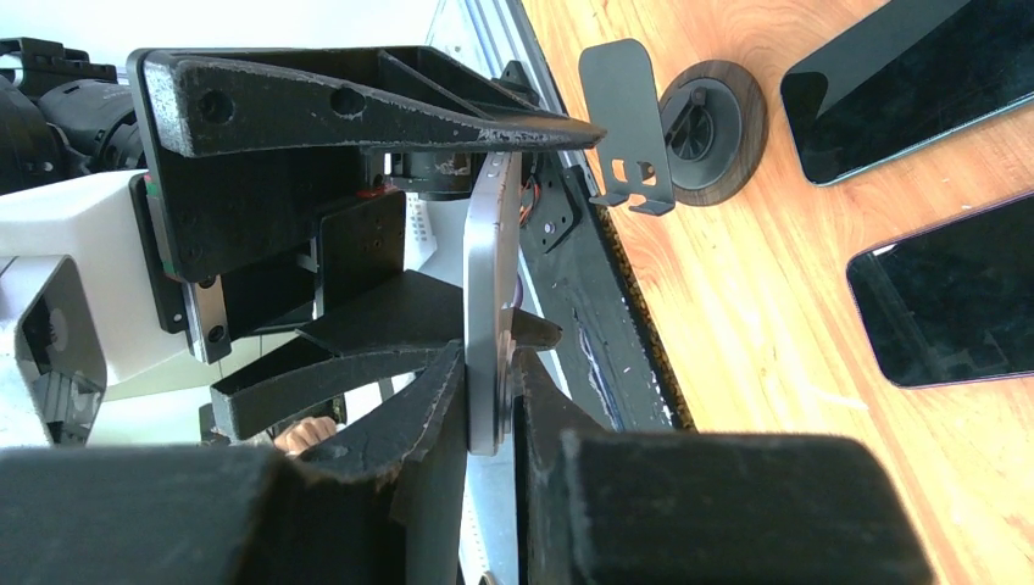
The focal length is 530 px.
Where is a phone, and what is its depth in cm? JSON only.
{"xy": [941, 285], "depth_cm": 23.7}
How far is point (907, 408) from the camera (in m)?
0.261
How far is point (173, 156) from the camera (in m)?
0.130
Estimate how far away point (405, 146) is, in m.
0.152
